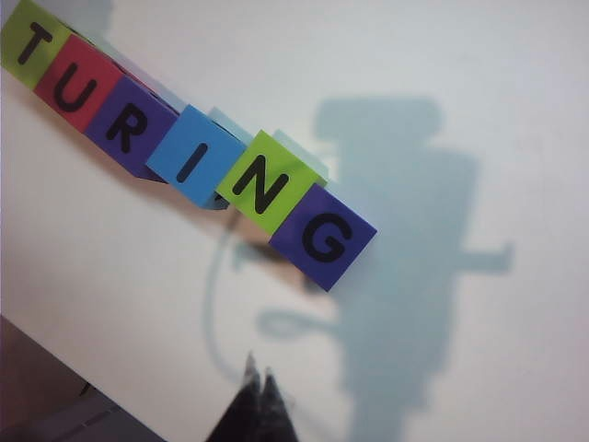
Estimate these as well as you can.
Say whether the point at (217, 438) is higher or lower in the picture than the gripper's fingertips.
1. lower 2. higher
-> 1
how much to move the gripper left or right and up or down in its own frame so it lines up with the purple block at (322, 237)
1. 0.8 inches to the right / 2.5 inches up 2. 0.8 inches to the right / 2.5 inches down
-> 2
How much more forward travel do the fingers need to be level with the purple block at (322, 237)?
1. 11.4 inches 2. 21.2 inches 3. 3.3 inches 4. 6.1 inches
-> 4
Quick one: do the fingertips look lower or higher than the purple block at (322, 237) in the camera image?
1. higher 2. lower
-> 2
